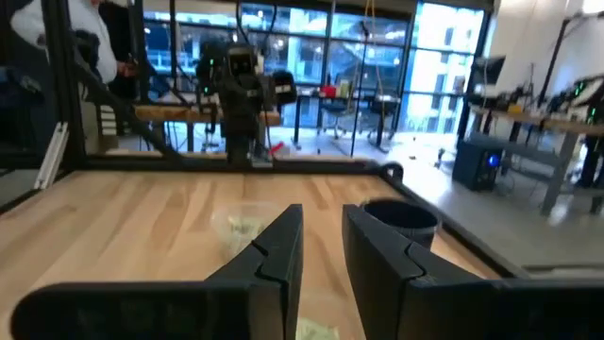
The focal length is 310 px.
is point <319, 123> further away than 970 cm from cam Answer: No
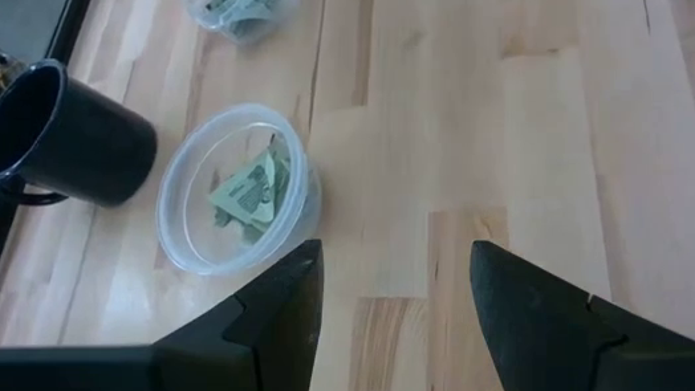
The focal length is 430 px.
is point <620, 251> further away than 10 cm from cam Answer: Yes
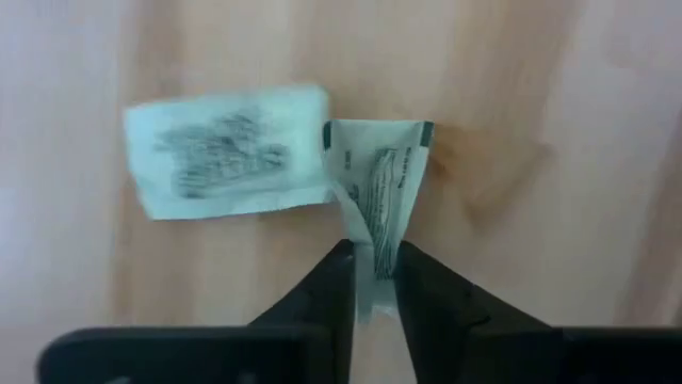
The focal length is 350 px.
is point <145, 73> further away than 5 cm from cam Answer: Yes
